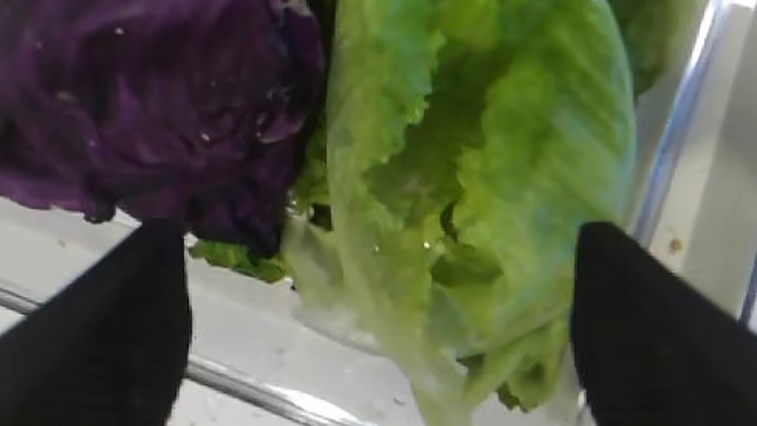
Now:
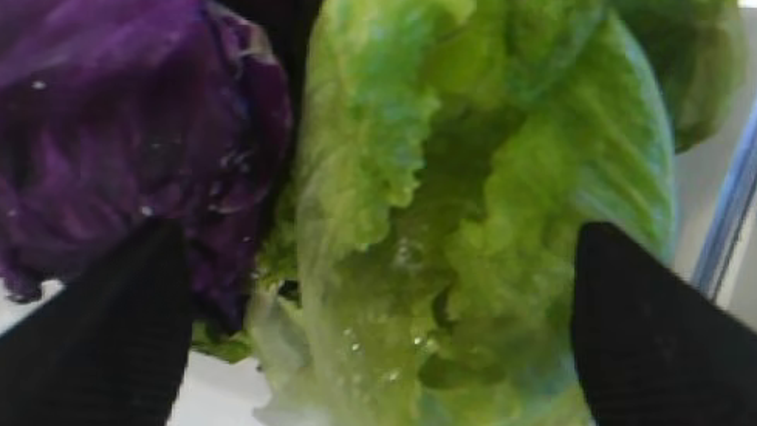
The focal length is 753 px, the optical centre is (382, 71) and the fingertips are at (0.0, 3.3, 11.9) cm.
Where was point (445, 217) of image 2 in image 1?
[451, 145]
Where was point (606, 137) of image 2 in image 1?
[577, 67]
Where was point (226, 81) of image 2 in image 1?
[271, 28]
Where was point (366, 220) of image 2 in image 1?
[386, 137]
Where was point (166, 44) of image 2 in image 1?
out of view
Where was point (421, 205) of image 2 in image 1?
[430, 132]
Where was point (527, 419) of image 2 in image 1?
[519, 305]
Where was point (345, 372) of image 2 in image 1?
[369, 270]
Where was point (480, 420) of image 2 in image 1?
[481, 306]
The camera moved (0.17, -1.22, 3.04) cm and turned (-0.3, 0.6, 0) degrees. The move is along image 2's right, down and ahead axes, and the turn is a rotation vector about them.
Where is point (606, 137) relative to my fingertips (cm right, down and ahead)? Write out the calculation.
Same point in image 1: (577, 67)
Lens distortion: small
Without the rotation = (577, 67) rotated by (0.3, -0.6, 0) degrees = (569, 63)
Shift in y = 63 - 137 = -74 px
Pixels from centre = 63 - 71 = -8 px
Depth = (focal length * move down - pixels from centre * move ahead) / shift = (753 * (-1.22) - (-8) * 3.04) / (-74) = (-918.66 - (-24.32)) / (-74) = -894.34 / (-74) = 12.1 cm
Right of the camera = (x - centre x) * depth / focal length = (606 - 382) * 12.1 / 753 = 3.6 cm
Down from the camera = (y - centre y) * depth / focal length = (137 - 71) * 12.1 / 753 = 1.1 cm
From the fingertips = (right, down, depth) - fingertips = (3.6, 1.1, 12.1) - (0.0, 3.3, 11.9) = (3.6, -2.2, 0.2) cm
Between the fingers? no
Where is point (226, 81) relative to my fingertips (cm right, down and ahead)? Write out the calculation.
Same point in image 1: (271, 28)
Lens distortion: small
Without the rotation = (271, 28) rotated by (0.3, -0.6, 0) degrees = (263, 24)
Shift in y = 24 - 81 = -57 px
Pixels from centre = 24 - 71 = -47 px
Depth = (focal length * move down - pixels from centre * move ahead) / shift = (753 * (-1.22) - (-47) * 3.04) / (-57) = (-918.66 - (-142.88)) / (-57) = -775.78 / (-57) = 13.6 cm
Right of the camera = (x - centre x) * depth / focal length = (226 - 382) * 13.6 / 753 = -2.8 cm
Down from the camera = (y - centre y) * depth / focal length = (81 - 71) * 13.6 / 753 = 0.2 cm
From the fingertips = (right, down, depth) - fingertips = (-2.8, 0.2, 13.6) - (0.0, 3.3, 11.9) = (-2.8, -3.1, 1.7) cm
Between the fingers? no
